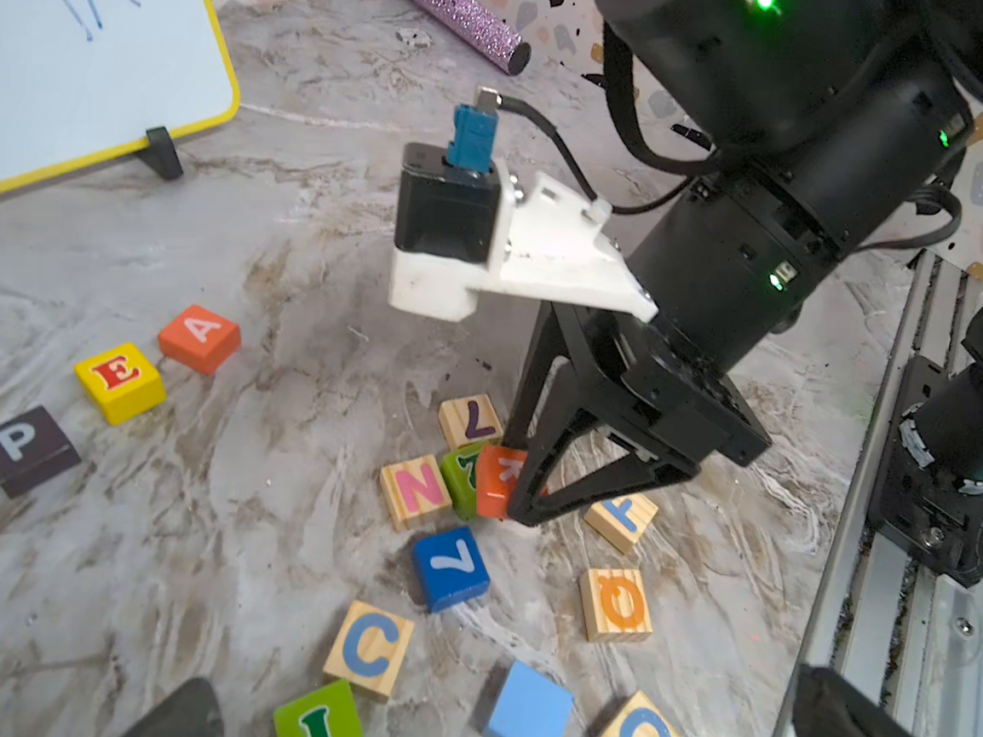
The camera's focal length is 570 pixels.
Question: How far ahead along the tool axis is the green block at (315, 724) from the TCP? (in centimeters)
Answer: 7.8 cm.

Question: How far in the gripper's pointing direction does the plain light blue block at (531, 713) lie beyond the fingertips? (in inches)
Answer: 3.8 in.

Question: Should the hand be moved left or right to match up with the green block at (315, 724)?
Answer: Left.

